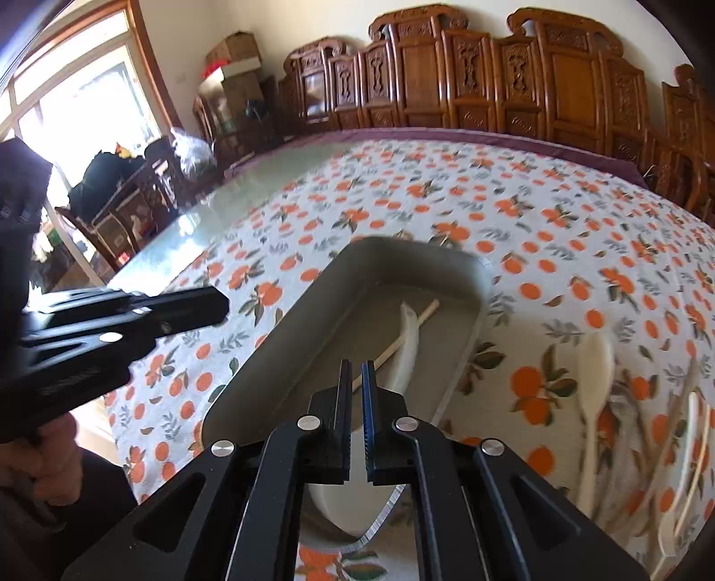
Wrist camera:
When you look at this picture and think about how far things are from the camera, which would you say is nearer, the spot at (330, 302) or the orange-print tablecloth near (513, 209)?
The spot at (330, 302)
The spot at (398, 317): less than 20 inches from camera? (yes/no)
Yes
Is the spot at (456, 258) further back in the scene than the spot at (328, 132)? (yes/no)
No
